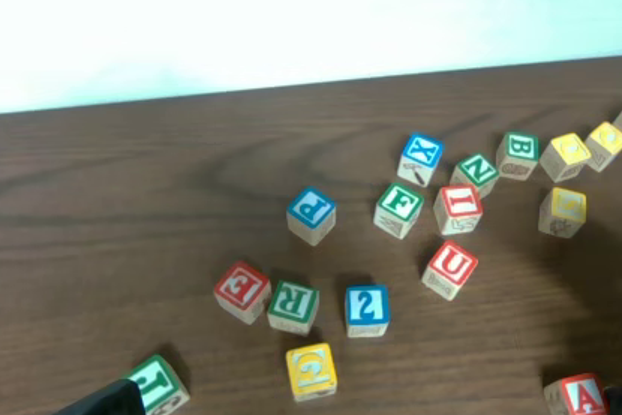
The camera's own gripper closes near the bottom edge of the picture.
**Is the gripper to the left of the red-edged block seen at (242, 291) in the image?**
No

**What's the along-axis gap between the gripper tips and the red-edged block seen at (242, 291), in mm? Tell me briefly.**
226 mm ahead.

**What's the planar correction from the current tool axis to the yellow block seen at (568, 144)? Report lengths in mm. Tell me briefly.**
Move the gripper 179 mm right and 48 mm down.

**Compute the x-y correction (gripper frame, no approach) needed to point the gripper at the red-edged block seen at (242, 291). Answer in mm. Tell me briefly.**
Go 95 mm left and 117 mm down.

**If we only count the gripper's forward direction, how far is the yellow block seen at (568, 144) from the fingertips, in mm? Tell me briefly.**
Around 369 mm forward.

